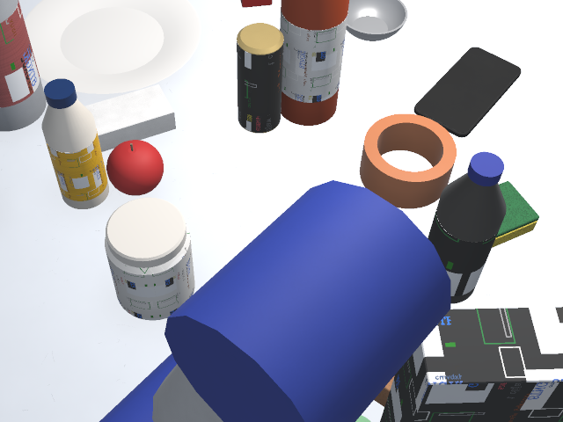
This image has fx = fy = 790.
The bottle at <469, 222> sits 732 millimeters from the camera.
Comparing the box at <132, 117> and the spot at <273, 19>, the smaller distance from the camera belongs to the box at <132, 117>.
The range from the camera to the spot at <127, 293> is 776 millimeters.
